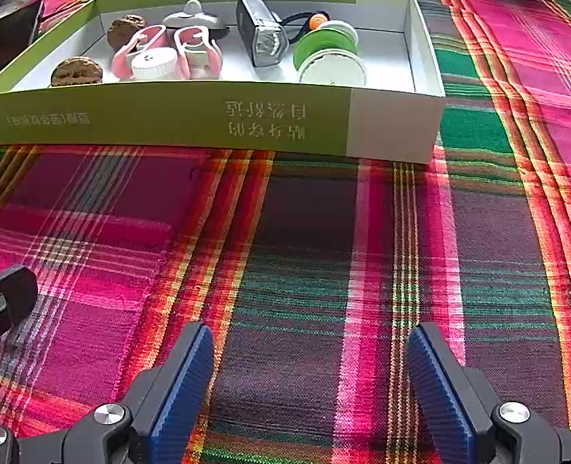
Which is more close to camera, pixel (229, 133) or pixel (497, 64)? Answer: That would be pixel (229, 133).
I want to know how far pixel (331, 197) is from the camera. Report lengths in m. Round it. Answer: Estimated at 0.17 metres.
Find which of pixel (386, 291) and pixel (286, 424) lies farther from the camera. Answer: pixel (386, 291)
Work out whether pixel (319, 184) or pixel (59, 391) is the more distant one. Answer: That's pixel (319, 184).
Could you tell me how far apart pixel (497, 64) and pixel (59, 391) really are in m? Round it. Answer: Estimated: 0.30 metres.
